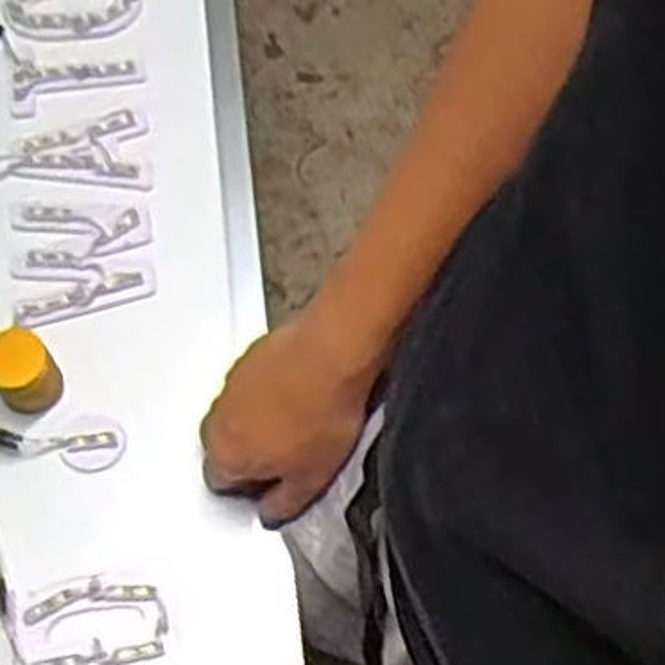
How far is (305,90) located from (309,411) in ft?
4.007

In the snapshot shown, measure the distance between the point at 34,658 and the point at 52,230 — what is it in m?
0.245

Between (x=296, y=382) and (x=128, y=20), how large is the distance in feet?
1.075

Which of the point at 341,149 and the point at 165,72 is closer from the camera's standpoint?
the point at 165,72

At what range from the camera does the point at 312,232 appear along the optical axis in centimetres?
159.7

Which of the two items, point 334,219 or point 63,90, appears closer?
point 63,90

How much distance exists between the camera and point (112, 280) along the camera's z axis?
2.140 feet

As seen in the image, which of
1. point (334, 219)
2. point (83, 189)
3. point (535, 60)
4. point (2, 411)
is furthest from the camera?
point (334, 219)

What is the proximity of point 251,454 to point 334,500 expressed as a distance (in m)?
0.046

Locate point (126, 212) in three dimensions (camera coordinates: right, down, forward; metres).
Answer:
(-0.121, -0.070, 0.673)

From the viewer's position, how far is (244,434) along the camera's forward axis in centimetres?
54.7

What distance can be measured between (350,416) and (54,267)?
23.1 centimetres

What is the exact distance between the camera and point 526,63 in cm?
42.9

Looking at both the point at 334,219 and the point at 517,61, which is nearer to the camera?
the point at 517,61

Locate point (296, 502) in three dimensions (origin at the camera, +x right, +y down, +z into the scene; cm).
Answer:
(-1.8, 8.5, 56.1)

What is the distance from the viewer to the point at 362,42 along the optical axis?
1.724 m

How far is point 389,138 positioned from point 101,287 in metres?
1.099

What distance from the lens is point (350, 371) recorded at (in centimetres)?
49.9

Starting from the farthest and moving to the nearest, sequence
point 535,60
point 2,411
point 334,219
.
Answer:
1. point 334,219
2. point 2,411
3. point 535,60

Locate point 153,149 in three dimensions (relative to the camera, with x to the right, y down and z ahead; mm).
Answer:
(-109, -112, 702)

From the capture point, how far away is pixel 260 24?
1701mm

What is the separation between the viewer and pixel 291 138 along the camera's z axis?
1.616m

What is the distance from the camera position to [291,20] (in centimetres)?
171.6
